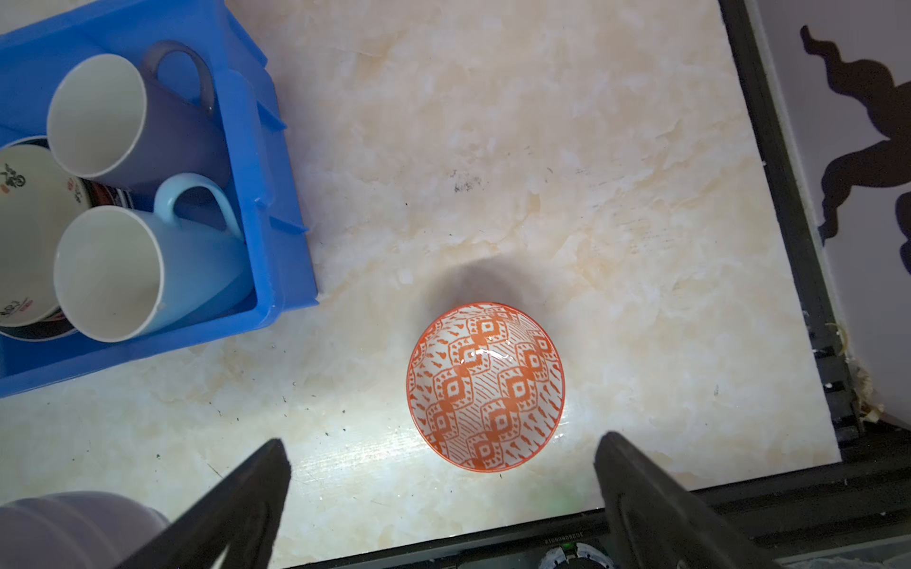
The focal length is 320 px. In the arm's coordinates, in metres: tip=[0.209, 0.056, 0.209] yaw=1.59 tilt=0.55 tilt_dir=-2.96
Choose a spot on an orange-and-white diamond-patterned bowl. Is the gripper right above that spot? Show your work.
Orange-and-white diamond-patterned bowl: pixel (485, 368)
Where the gripper would land: (463, 349)
Offset right in the image ≈ 0.020 m
Offset up in the image ≈ -0.017 m
Image right, in the arm's axes = (cos(yaw), sin(yaw)) = (cos(1.59), sin(1.59)) = (-0.019, 1.000)
Image up, in the arm's axes = (-sin(yaw), cos(yaw)) = (-1.000, -0.019)
Move = offset right × image right + offset up × image up = 0.020 × (-0.019, 1.000) + (-0.017) × (-1.000, -0.019) = (0.017, 0.020) m
Target = tip + move = (0.209, 0.056) + (0.017, 0.020) = (0.226, 0.076) m
Length of the move = √(0.017² + 0.020²) = 0.026 m
Lined up (within 0.02 m)? 0.026 ≥ 0.02, so no
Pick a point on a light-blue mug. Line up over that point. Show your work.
Light-blue mug: pixel (147, 269)
Where the gripper would land: (463, 349)
Offset right in the image ≈ -0.242 m
Offset up in the image ≈ 0.065 m
Image right, in the arm's axes = (cos(yaw), sin(yaw)) = (cos(1.59), sin(1.59)) = (-0.019, 1.000)
Image up, in the arm's axes = (-sin(yaw), cos(yaw)) = (-1.000, -0.019)
Move = offset right × image right + offset up × image up = -0.242 × (-0.019, 1.000) + 0.065 × (-1.000, -0.019) = (-0.060, -0.243) m
Target = tip + move = (0.209, 0.056) + (-0.060, -0.243) = (0.149, -0.187) m
Length of the move = √((-0.060)² + (-0.243)²) = 0.250 m
Already lined up (within 0.02 m)? 0.250 ≥ 0.02, so no
